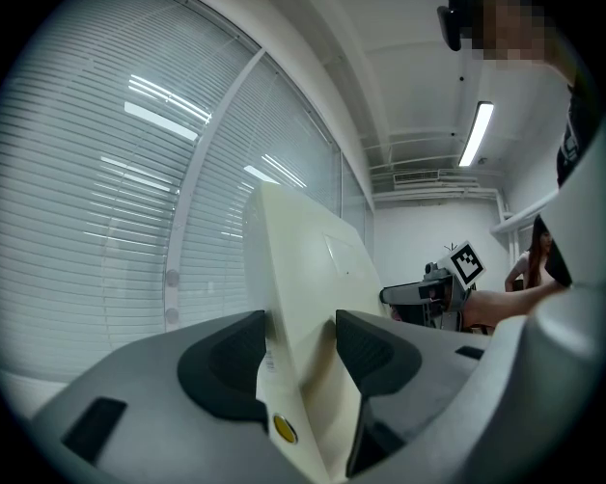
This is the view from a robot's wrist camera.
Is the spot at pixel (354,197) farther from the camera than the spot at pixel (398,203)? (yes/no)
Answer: No.
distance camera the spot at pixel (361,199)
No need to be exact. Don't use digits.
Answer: Two hundred two centimetres.
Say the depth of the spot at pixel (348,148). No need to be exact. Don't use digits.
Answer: One hundred fifty-three centimetres.
